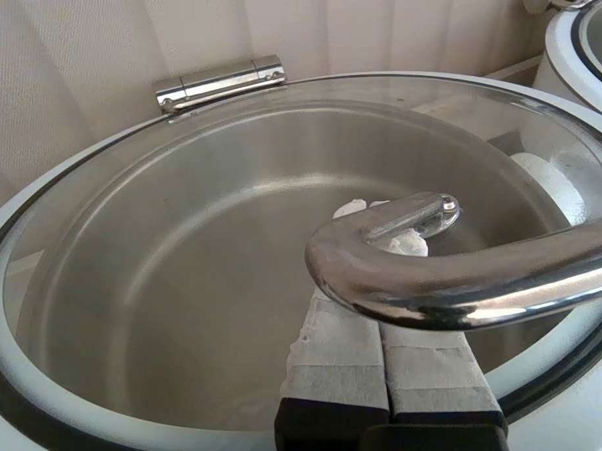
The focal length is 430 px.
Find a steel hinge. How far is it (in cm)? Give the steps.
Position in the image: (220, 82)
Edges: (155, 99), (283, 68)
Span in pixels = sqrt((283 - 155)**2 + (99 - 68)**2) = 132 px
Actual span ~ 11.4 cm
Depth = focal length * actual span / span in pixels = 430 * 11.4 / 132 = 37.1 cm
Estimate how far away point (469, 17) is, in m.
0.470
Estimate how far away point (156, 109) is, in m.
0.378
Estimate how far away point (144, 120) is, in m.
0.379
